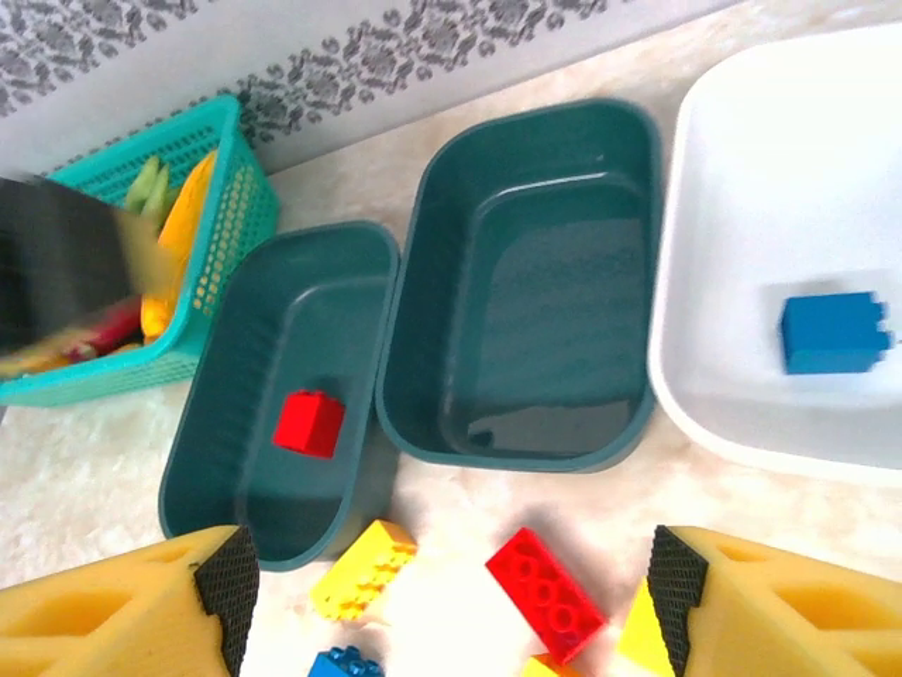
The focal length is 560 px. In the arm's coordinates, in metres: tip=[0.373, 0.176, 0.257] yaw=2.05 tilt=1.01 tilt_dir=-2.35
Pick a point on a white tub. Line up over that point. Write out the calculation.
White tub: pixel (677, 282)
Where the gripper would land: (653, 607)
Gap right in the image ≈ 0.046 m
Gap up in the image ≈ 0.158 m
Image right, in the arm's axes = (cos(yaw), sin(yaw)) = (cos(2.05), sin(2.05)) = (-0.461, 0.887)
Image up, in the arm's axes = (-sin(yaw), cos(yaw)) = (-0.887, -0.461)
Move = gap right × image right + gap up × image up = 0.046 × (-0.461, 0.887) + 0.158 × (-0.887, -0.461) = (-0.161, -0.032) m
Target = tip + move = (0.373, 0.176) + (-0.161, -0.032) = (0.212, 0.144) m
Distance to move = √((-0.161)² + (-0.032)²) = 0.164 m
Lined up before the move (within 0.02 m)? 0.164 ≥ 0.02, so no
